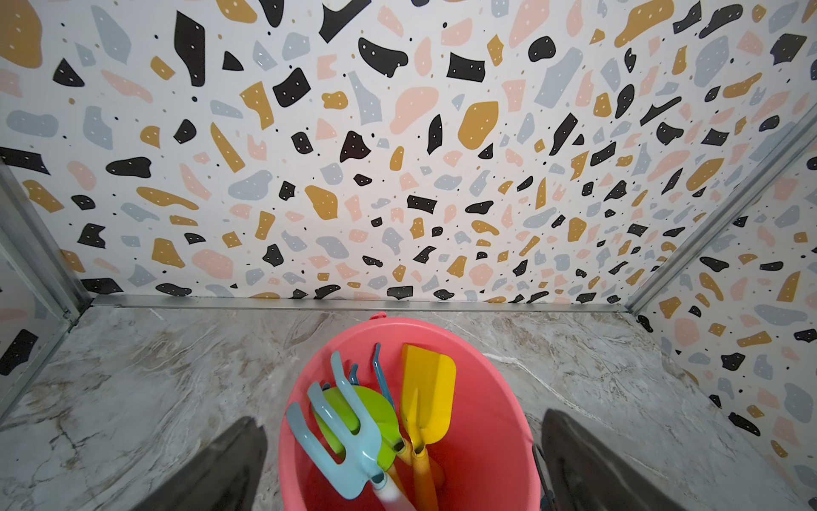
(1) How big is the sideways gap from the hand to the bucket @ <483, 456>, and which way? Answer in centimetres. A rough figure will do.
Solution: From here, 8 cm to the right.
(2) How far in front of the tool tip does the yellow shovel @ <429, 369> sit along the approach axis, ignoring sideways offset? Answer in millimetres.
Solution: 147 mm more.
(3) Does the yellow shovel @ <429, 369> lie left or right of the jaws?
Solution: Right, I think.
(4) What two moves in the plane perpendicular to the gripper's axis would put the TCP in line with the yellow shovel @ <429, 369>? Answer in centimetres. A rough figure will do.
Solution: Move 3 cm to the right and 13 cm down.
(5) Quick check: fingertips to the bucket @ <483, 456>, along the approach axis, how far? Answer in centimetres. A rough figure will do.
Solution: Approximately 12 cm.
